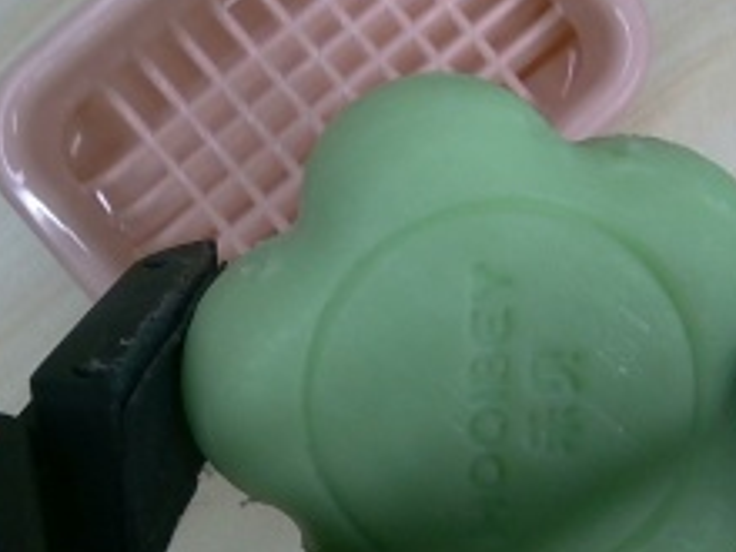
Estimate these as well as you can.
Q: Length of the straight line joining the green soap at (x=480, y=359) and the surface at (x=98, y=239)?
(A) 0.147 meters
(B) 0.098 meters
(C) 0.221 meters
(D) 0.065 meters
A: B
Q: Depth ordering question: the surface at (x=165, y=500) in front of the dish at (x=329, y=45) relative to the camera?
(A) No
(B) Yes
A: B
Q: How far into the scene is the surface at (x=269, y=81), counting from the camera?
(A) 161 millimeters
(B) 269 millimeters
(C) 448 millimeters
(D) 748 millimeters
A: A
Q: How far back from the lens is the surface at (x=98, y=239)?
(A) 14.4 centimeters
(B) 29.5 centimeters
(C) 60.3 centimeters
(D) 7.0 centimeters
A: A
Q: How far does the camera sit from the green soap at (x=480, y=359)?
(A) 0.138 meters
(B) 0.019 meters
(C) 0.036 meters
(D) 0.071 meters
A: D
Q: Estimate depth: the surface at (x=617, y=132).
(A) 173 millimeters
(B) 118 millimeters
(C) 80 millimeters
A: A
